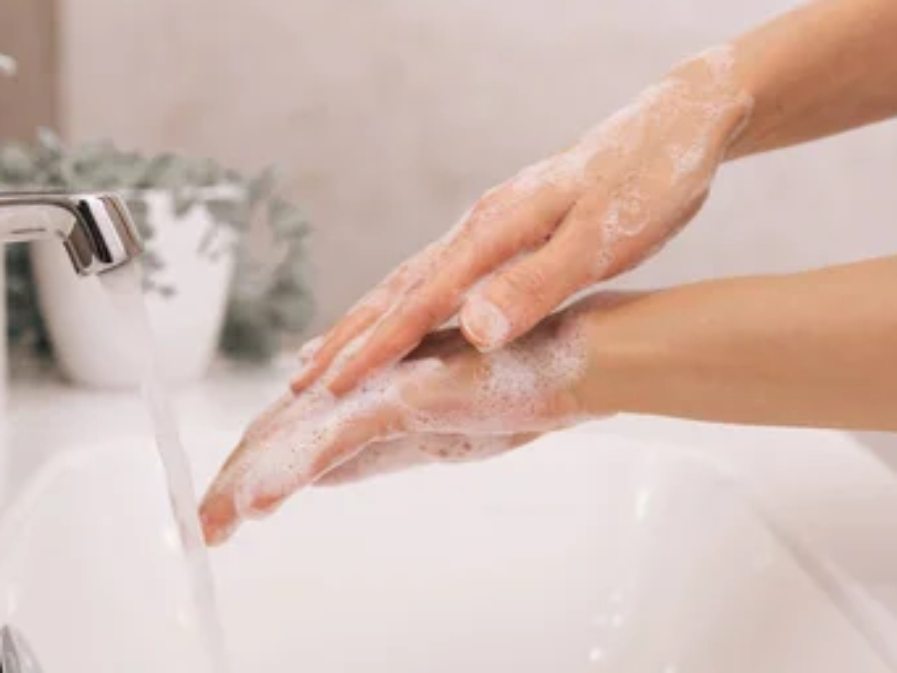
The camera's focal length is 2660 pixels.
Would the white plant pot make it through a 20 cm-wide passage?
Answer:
Yes
